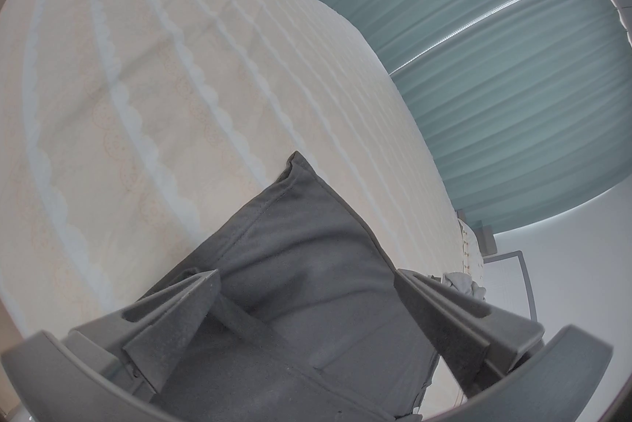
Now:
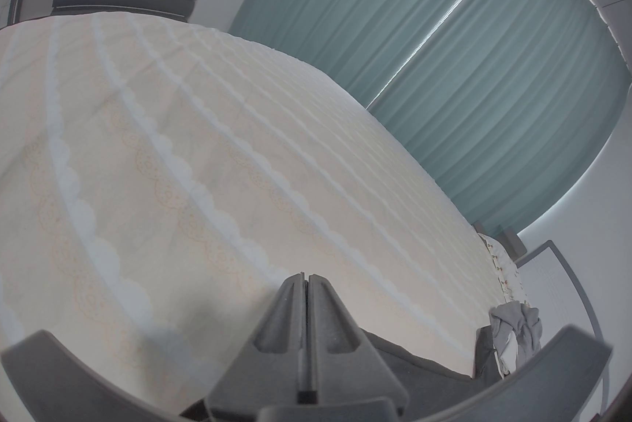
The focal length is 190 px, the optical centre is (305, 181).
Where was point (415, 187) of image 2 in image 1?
[411, 152]
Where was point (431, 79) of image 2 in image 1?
[458, 66]
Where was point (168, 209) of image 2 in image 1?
[258, 103]
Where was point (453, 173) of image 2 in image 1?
[452, 158]
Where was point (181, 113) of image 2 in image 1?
[258, 46]
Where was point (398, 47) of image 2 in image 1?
[436, 26]
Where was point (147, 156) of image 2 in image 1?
[243, 70]
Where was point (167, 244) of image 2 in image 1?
[257, 120]
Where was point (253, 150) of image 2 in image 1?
[301, 84]
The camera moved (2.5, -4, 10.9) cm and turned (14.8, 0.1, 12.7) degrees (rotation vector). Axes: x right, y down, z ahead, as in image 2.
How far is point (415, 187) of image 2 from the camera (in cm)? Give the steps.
In image 1: (411, 152)
Lens distortion: too large to triangulate
Depth by eye ~ 54.0 cm
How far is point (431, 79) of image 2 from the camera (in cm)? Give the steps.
In image 1: (458, 66)
Lens distortion: too large to triangulate
Depth by eye ~ 108.0 cm
